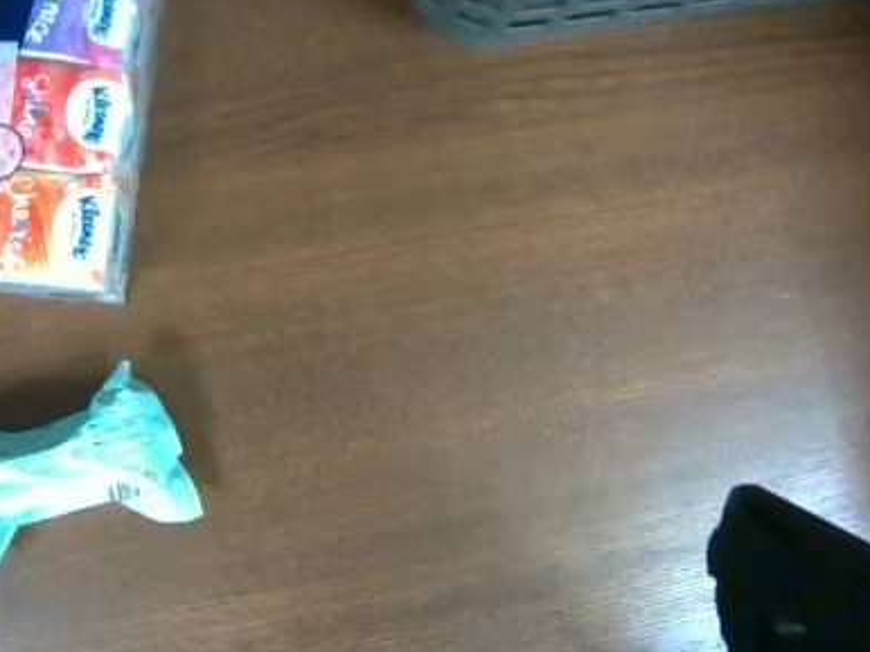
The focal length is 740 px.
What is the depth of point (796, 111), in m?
0.432
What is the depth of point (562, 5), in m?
0.358
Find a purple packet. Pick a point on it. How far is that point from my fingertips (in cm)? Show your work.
Where the fingertips would meet: at (350, 532), depth ≈ 9.5 cm
Purple packet: at (82, 25), depth ≈ 34.8 cm
Forward = object depth − fingertip depth = 34.8 − 9.5 = 25.3 cm
Right of the fingertips ≈ -13.0 cm
Down from the fingertips ≈ -15.1 cm
Total distance = √(forward² + right² + down²) = √(25.3² + (-13.0)² + (-15.1)²) = 32.2 cm
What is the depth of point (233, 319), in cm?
38.6
